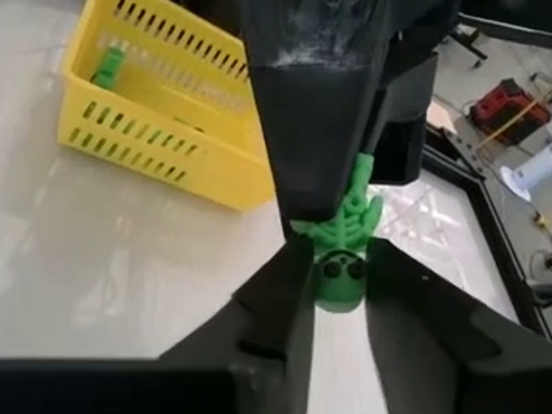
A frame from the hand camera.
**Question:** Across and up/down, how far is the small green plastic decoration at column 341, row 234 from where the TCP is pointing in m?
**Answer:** 0.001 to the right; 0.003 up

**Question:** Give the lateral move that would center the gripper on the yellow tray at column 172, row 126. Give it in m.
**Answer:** 0.075 to the left

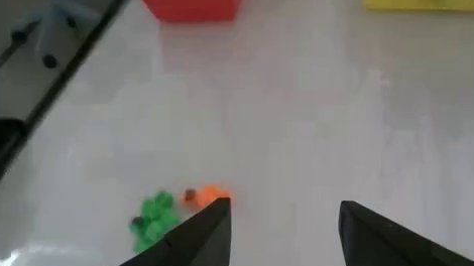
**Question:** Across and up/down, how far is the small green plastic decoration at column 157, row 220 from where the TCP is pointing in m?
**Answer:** 0.077 to the left; 0.063 down

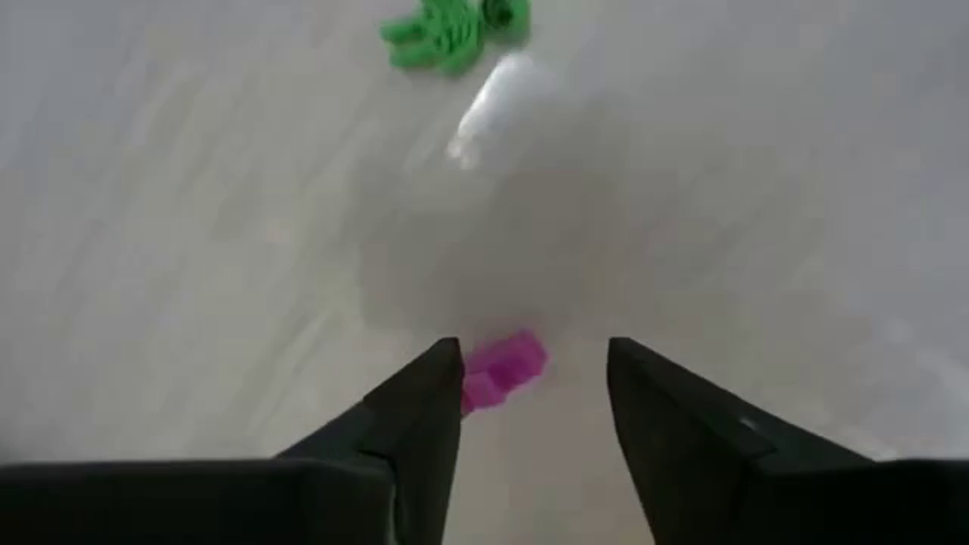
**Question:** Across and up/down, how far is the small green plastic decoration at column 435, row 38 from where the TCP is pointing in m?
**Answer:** 0.023 to the left; 0.069 up

